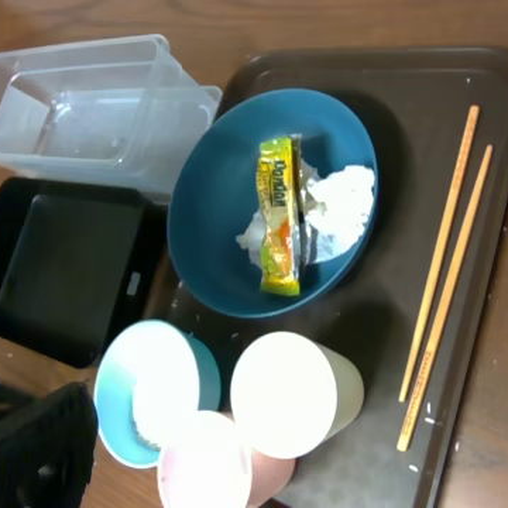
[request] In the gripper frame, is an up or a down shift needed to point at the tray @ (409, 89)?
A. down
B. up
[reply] B.
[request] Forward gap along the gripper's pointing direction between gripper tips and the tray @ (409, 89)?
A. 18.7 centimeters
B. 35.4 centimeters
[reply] B.
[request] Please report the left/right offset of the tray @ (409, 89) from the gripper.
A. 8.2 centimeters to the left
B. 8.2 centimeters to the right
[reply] B.
